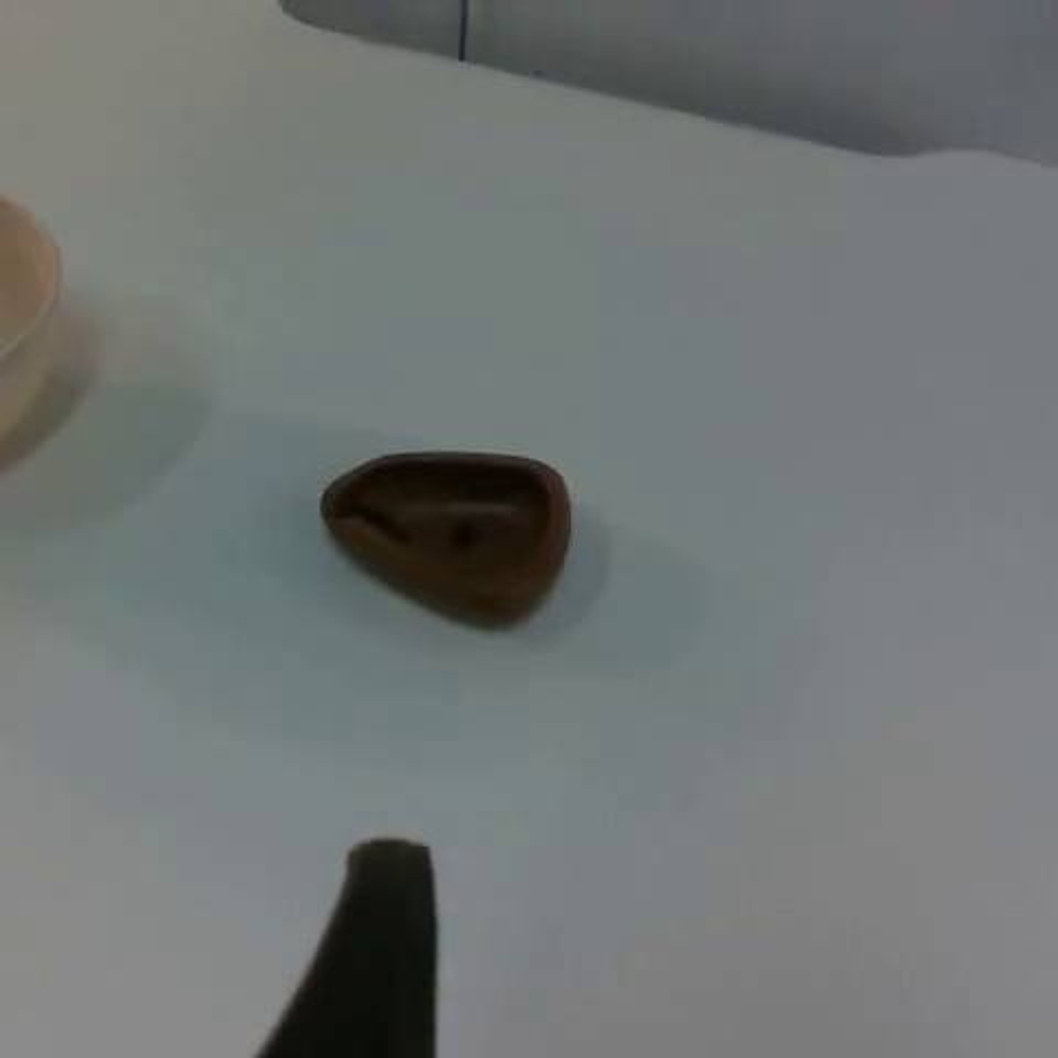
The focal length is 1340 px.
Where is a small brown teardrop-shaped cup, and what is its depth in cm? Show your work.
Pixel: (463, 530)
Opposite edges: (332, 532), (567, 543)
Size in the image = √((567 - 332)² + (543 - 532)²) = 235 px
Real size ≈ 8.8 cm
Distance from the camera = focal length · real size / size in the image = 1340 · 8.8 / 235 = 50.2 cm
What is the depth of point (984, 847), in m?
0.43
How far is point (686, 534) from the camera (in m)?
0.52
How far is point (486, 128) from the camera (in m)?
0.72
